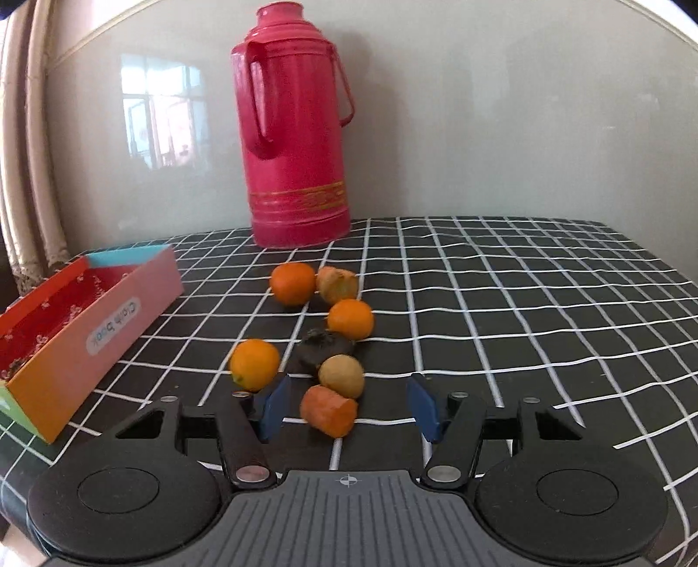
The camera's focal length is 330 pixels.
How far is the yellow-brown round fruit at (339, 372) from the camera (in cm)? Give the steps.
Real size: about 2.6 cm
Opposite edges: (322, 363), (364, 385)
Size in pixels = sqrt((364 - 322)^2 + (385 - 363)^2) = 47 px
Distance = focal length * real size / size in pixels = 330 * 2.6 / 47 = 18.3 cm
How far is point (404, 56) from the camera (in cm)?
41.0
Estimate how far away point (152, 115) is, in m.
0.473
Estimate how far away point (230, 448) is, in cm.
6.5
